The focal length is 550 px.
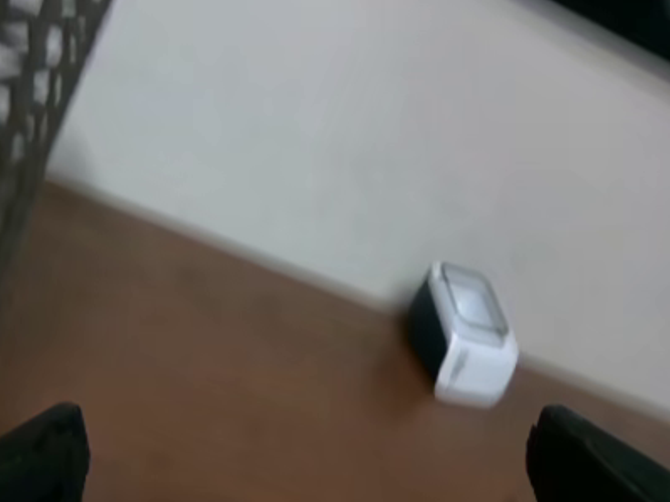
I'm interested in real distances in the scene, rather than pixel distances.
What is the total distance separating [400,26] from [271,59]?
0.449 ft

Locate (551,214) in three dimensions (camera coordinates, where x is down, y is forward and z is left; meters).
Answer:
(-0.044, 0.654, -0.253)

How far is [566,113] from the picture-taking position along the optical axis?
0.607 metres

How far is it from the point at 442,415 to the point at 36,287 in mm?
367

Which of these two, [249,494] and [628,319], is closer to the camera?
[249,494]

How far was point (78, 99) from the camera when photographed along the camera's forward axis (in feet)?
1.846

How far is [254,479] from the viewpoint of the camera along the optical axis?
34.7 centimetres

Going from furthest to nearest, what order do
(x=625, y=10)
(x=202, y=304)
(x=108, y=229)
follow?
(x=625, y=10)
(x=108, y=229)
(x=202, y=304)

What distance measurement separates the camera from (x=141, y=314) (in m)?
0.440

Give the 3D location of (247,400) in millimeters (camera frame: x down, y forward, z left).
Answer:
(112, 408, 66)

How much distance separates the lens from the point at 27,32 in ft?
0.607

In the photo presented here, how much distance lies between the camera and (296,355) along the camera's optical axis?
0.492 metres

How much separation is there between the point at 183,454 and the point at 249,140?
1.167 ft

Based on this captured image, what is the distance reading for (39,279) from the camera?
1.375 ft

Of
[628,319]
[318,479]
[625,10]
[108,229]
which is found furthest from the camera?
[628,319]

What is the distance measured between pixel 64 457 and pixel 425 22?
0.558 metres

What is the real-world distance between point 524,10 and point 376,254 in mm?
304

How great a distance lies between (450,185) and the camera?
2.066ft

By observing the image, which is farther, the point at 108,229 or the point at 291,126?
the point at 291,126

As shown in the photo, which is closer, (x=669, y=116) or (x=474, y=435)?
(x=474, y=435)

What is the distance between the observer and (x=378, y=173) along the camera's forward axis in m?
0.618

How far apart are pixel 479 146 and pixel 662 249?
273 mm

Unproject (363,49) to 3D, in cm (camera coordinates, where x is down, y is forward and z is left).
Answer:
(-20.9, 56.3, -2.9)
